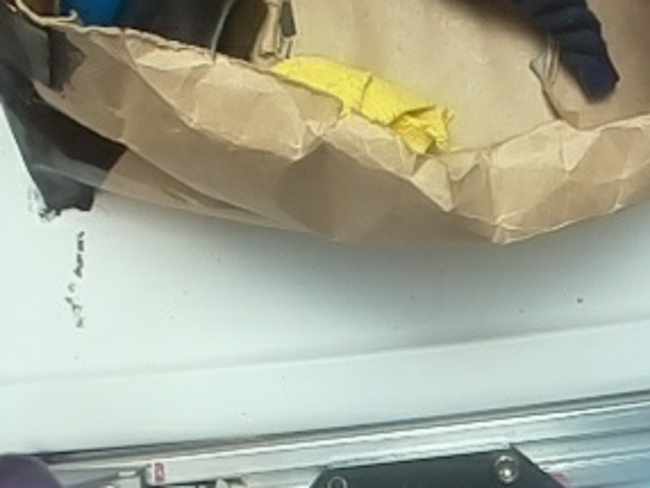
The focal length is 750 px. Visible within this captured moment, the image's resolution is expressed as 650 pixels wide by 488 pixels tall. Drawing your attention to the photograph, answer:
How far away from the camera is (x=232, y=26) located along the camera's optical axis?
281 millimetres

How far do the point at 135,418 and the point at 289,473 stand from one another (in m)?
0.064

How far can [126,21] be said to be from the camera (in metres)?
0.279

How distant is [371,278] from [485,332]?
48 millimetres

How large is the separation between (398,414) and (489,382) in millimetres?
37

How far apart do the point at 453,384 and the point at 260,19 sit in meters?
0.159

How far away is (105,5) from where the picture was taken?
274 millimetres

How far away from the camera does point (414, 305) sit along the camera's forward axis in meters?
0.290

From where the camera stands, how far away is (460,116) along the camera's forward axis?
290 mm

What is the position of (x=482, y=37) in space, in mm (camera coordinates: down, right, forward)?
(-81, 62, 291)

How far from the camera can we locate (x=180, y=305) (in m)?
0.295

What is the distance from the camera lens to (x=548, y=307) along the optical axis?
287 millimetres

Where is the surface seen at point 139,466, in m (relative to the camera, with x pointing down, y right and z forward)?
(0.088, -0.073, 0.295)

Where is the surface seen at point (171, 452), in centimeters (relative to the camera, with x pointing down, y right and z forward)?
(8.2, -6.1, 29.6)

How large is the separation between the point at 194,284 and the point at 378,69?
0.364 feet

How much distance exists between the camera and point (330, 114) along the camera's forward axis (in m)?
0.180

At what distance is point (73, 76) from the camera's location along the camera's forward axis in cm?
19.1

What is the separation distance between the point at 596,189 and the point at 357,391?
0.450ft
